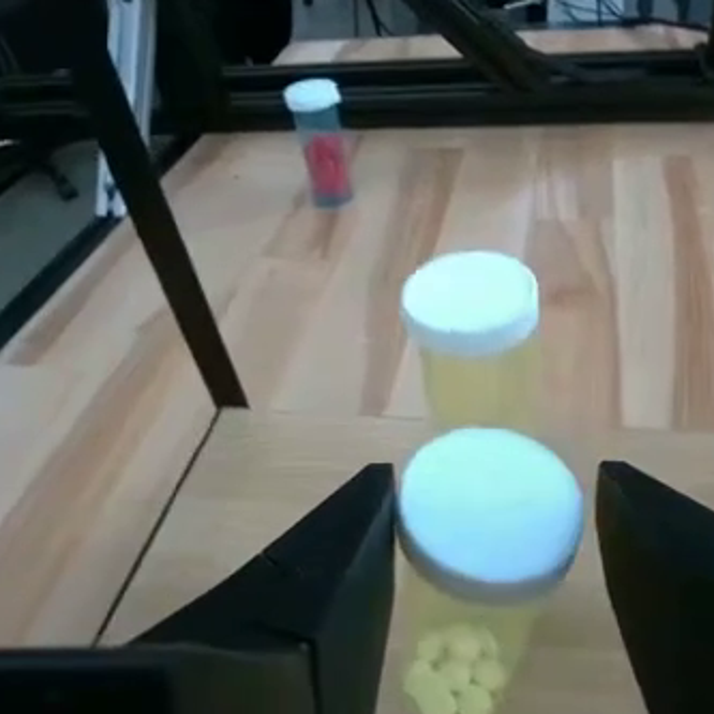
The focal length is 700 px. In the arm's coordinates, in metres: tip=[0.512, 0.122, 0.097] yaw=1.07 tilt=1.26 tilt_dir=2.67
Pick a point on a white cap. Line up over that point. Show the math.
White cap: at (489, 500)
Spot straight below the gripper: (510, 498)
Gap right in the picture ≈ -0.002 m
Gap up in the picture ≈ -0.006 m
Picture right, in the arm's axes = (cos(yaw), sin(yaw)) = (cos(1.07), sin(1.07)) = (0.480, 0.877)
Picture up, in the arm's axes = (-sin(yaw), cos(yaw)) = (-0.877, 0.480)
Move = gap right × picture right + gap up × picture up = -0.002 × (0.480, 0.877) + (-0.006) × (-0.877, 0.480) = (0.004, -0.005) m
Goal = tip + move = (0.512, 0.122) + (0.004, -0.005) = (0.516, 0.117) m
Length of the move = √(0.004² + (-0.005)²) = 0.006 m
Lined up before the move (within 0.02 m)? 0.006 < 0.02, so yes
